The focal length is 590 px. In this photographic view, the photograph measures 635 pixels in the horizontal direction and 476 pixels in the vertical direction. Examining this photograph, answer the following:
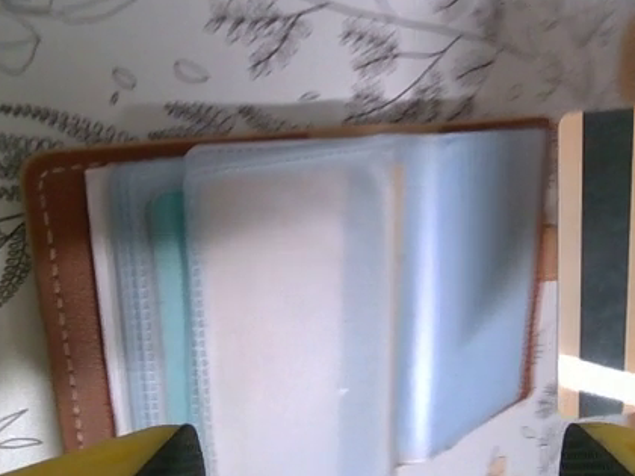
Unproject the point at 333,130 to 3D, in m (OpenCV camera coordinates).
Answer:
(0.004, -0.026, 0.143)

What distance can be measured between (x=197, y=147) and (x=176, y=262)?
23 millimetres

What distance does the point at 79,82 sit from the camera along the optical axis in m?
0.106

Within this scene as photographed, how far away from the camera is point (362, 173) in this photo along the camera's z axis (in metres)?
0.137

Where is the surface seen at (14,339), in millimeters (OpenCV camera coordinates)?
(-53, 18, 109)

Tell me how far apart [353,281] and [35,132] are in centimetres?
7.3

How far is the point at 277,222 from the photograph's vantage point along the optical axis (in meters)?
0.126

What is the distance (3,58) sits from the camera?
0.099m

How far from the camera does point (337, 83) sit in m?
0.141

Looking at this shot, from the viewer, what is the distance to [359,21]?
14.1 cm

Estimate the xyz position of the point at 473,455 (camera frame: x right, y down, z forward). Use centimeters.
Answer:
(5.8, 8.1, 21.5)

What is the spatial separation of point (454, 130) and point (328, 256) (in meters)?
0.061

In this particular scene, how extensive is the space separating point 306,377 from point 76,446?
4.9cm

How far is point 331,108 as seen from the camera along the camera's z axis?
0.141 meters

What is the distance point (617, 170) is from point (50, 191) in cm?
12.5

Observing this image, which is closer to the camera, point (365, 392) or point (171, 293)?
point (171, 293)

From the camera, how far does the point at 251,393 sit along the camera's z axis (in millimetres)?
131

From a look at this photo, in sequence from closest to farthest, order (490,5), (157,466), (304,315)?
(157,466)
(304,315)
(490,5)

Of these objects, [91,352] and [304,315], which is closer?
[91,352]

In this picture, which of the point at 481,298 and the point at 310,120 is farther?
the point at 481,298

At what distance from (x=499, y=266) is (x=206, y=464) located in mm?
104

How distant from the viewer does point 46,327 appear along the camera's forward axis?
10.8cm

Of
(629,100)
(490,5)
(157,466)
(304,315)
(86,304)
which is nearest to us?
(157,466)
